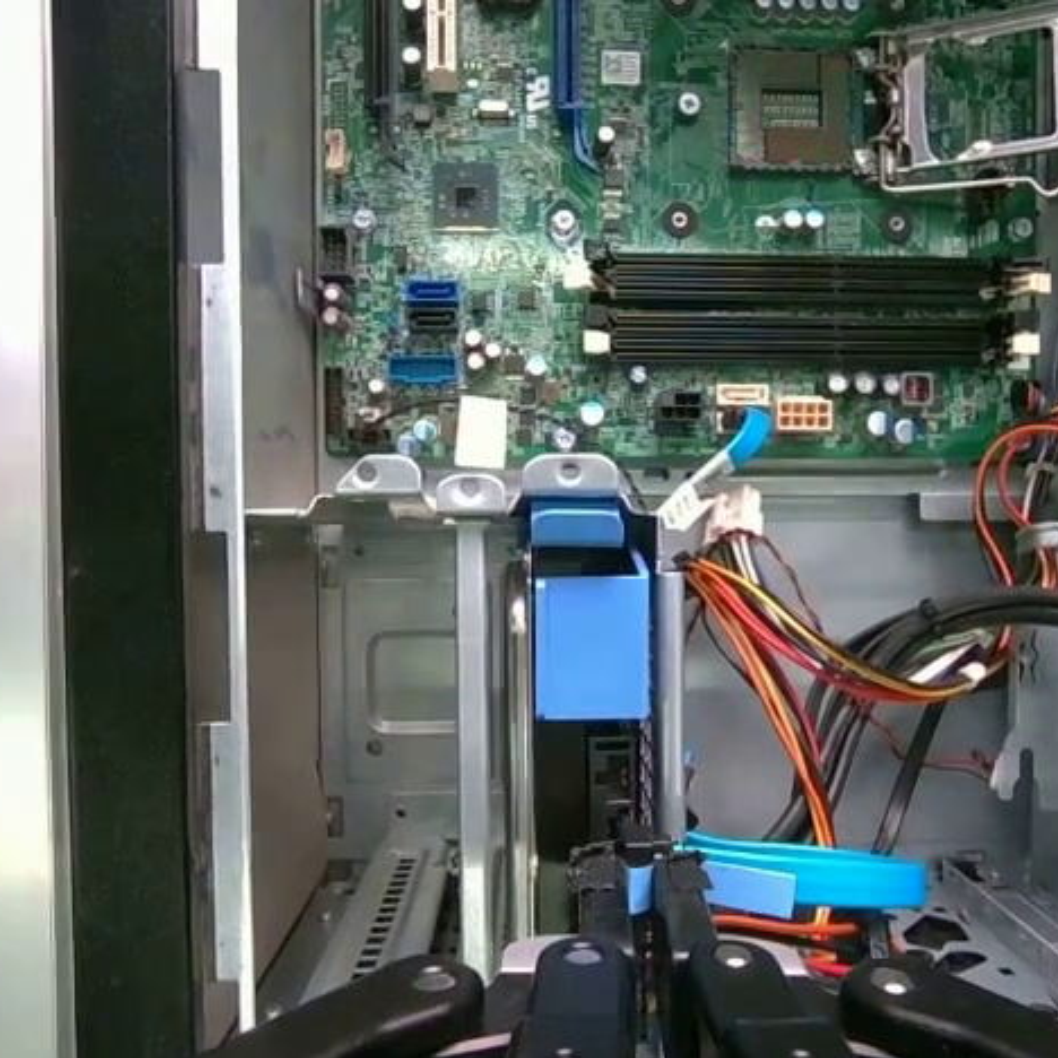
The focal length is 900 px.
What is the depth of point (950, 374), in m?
0.31
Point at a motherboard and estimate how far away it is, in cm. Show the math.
Position in the image: (609, 215)
Edge pixels: (319, 232), (1034, 232)
Apparent size = 1034 - 319 = 715 px
Actual size ≈ 24.6 cm
Distance from the camera = focal length · actual size / apparent size = 900 · 24.6 / 715 = 31.0 cm
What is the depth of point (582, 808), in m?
0.17
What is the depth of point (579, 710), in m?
0.16
